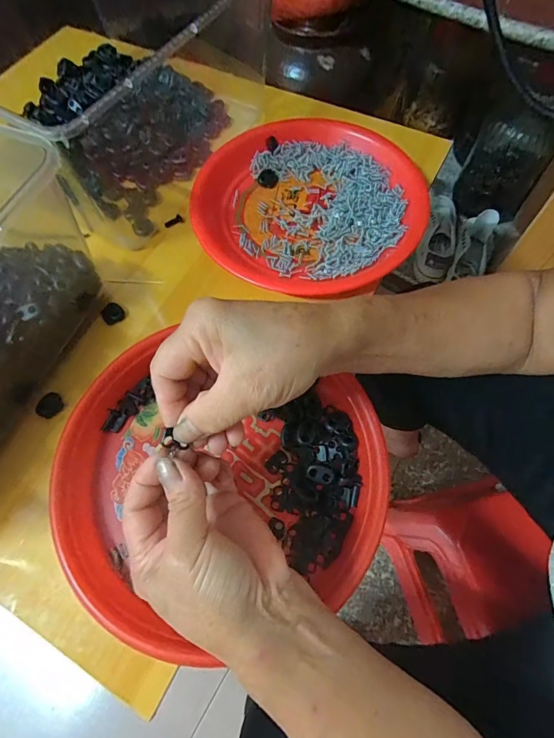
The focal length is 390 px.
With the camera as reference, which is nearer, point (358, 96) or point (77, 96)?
point (77, 96)

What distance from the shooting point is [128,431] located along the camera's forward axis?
31.7cm

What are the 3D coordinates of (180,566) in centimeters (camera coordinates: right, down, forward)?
(-4.7, 9.5, 18.8)

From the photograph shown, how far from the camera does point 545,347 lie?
288 mm

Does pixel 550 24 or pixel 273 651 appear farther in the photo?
pixel 550 24

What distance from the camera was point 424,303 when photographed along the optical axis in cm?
25.7

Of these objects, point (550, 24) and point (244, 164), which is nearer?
point (244, 164)

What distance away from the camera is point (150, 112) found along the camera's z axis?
0.45 meters

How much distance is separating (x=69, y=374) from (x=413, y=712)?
338 millimetres

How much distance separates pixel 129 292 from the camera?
375 mm

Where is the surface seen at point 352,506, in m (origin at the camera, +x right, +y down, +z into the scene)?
(0.056, 0.101, 0.287)

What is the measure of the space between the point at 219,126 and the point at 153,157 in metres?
0.09

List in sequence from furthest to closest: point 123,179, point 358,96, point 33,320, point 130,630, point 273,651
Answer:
1. point 358,96
2. point 123,179
3. point 33,320
4. point 130,630
5. point 273,651

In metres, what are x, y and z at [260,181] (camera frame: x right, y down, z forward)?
(-0.018, -0.204, 0.420)

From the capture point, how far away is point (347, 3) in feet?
2.48

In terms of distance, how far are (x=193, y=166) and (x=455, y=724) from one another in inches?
20.42

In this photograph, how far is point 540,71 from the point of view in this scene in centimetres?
71.2

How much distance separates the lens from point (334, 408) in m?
0.32

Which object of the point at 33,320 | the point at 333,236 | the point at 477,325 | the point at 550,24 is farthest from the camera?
the point at 550,24

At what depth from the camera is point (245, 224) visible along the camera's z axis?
0.40 meters

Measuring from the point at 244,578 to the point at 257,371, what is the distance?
0.334 feet

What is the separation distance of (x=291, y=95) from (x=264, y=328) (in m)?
0.45

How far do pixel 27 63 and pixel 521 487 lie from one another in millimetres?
779
